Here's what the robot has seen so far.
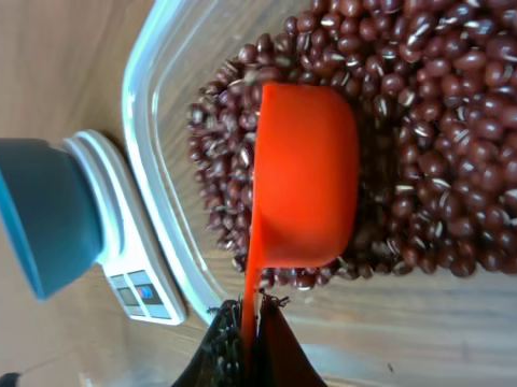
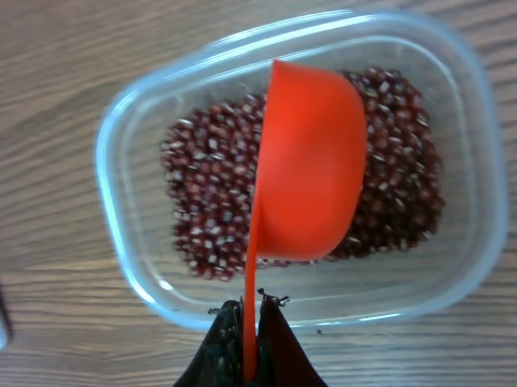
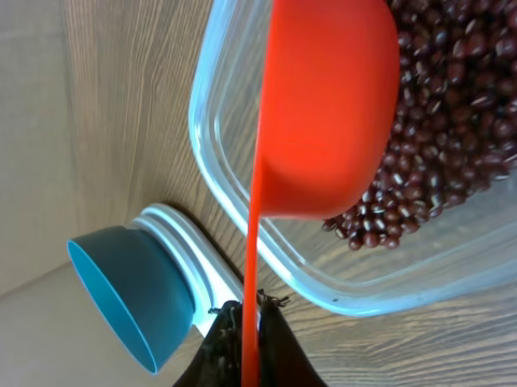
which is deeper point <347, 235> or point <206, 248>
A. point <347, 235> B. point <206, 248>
B

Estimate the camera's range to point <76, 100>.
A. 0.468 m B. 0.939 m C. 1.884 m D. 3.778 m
A

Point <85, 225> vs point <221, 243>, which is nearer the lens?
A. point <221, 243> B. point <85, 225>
A

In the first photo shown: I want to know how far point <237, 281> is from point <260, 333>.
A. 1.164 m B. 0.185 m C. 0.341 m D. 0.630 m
B

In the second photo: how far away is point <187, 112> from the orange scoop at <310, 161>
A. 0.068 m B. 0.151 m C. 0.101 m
C

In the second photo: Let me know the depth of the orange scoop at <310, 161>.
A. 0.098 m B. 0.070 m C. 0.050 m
A

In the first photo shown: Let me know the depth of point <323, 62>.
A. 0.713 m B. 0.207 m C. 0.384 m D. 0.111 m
D

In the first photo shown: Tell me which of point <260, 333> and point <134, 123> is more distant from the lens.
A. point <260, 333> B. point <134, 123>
B

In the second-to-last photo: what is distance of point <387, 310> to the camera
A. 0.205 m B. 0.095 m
A

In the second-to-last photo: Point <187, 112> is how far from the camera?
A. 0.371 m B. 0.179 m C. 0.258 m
B

